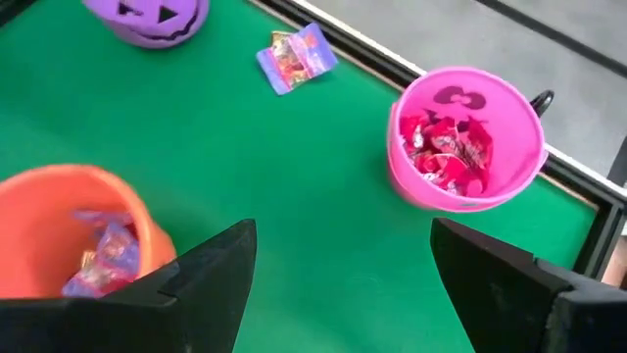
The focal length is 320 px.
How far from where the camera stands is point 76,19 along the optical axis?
48.9 centimetres

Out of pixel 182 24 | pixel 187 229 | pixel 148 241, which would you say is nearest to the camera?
pixel 148 241

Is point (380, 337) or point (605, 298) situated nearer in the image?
point (605, 298)

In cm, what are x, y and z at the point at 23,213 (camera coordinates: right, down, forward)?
(-26.7, 3.2, 28.6)

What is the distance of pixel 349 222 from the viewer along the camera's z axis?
39.8cm

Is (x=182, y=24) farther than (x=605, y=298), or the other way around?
(x=182, y=24)

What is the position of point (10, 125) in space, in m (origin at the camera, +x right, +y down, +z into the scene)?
(-0.420, -0.072, 0.430)

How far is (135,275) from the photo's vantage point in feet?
1.06

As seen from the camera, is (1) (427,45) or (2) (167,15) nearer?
(2) (167,15)

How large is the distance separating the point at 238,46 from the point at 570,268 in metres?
0.53

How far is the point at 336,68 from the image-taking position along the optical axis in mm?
467

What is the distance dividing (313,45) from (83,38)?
1.145ft

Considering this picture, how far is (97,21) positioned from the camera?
1.602 feet

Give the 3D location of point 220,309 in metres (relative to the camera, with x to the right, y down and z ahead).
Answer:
(-0.023, 0.032, 0.076)

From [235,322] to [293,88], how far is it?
40.1 centimetres

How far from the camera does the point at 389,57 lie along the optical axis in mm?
455

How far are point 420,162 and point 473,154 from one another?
6.1 centimetres

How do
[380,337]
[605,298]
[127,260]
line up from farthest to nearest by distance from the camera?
1. [380,337]
2. [127,260]
3. [605,298]

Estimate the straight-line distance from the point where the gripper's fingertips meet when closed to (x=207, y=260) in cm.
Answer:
5.1

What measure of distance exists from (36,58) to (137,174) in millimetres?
253

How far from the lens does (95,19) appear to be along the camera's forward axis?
0.49 m

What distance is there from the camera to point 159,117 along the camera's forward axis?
0.44 m

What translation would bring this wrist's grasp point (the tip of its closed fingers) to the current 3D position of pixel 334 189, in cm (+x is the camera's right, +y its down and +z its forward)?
(1.0, -0.3, 30.1)

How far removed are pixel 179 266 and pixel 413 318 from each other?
0.35 metres

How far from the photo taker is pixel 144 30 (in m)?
0.41

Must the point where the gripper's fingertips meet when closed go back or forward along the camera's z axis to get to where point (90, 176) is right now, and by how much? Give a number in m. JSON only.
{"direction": "forward", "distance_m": 0.157}

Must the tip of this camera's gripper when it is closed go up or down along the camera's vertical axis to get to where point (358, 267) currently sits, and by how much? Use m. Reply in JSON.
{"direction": "down", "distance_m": 0.088}
